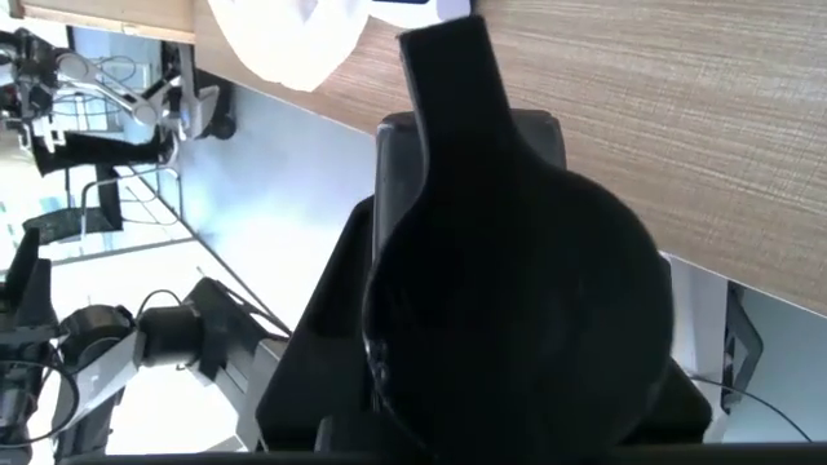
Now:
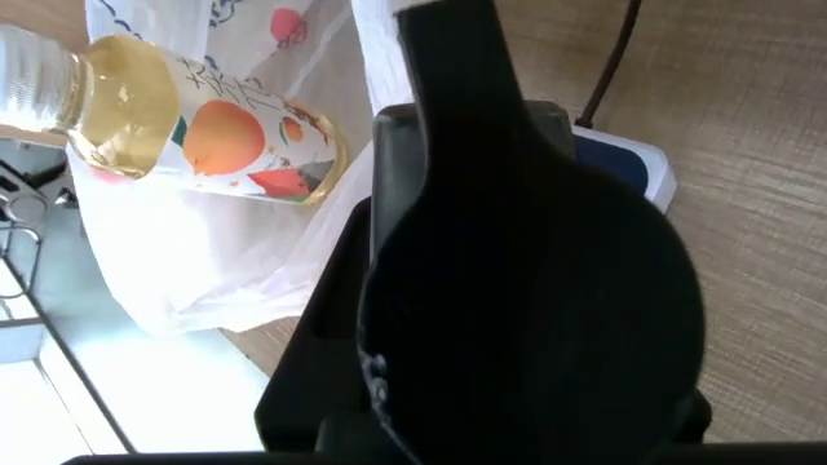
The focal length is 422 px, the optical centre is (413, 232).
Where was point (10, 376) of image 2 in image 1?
[186, 279]
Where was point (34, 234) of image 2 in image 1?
[174, 172]
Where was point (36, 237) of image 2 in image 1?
[176, 174]
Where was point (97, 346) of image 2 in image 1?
[237, 248]
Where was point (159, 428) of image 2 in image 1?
[294, 297]
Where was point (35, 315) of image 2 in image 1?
[189, 235]
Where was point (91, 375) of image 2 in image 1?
[238, 270]
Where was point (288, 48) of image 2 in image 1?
out of view
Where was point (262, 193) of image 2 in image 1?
out of view
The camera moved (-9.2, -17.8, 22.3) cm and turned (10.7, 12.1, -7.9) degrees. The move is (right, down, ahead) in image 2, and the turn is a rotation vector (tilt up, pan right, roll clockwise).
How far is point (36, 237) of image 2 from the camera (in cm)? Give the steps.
In image 1: (176, 174)
Lens distortion: small
Without the rotation = (176, 174) rotated by (-10.7, -12.1, 7.9) degrees = (53, 207)
Parallax in y = 207 − 237 = -30 px
Pixels from centre = 207 − 232 = -25 px
Depth = (focal length × move down − pixels from centre × move ahead) ÷ parallax = (422 × (-17.8) − (-25) × 22.3) ÷ (-30) = (-7511.6 − (-557.5)) ÷ (-30) = -6954.1 ÷ (-30) = 231.8 cm
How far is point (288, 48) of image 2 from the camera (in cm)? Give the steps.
In image 1: out of view, so can't triangulate
Estimated depth ≈ 30.2 cm
